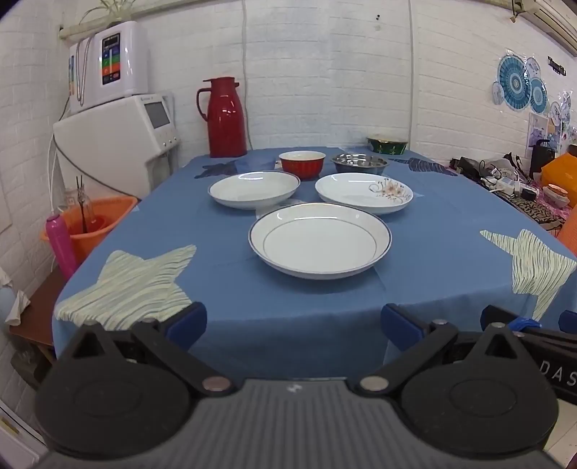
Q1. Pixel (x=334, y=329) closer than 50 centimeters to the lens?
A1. yes

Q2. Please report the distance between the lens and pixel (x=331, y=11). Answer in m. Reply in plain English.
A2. Seen from the camera, pixel (x=331, y=11) lies at a depth of 0.747 meters.

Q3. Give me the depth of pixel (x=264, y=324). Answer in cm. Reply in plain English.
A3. From the viewpoint of this photo, pixel (x=264, y=324) is 24.6 centimeters away.

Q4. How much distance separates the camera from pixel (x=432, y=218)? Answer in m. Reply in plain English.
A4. Pixel (x=432, y=218) is at a depth of 0.429 meters.

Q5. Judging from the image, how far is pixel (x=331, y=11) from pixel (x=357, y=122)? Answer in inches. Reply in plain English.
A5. The direct distance between pixel (x=331, y=11) and pixel (x=357, y=122) works out to 19.1 inches.

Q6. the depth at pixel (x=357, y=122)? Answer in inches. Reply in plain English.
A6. In camera coordinates, pixel (x=357, y=122) has a depth of 38.7 inches.

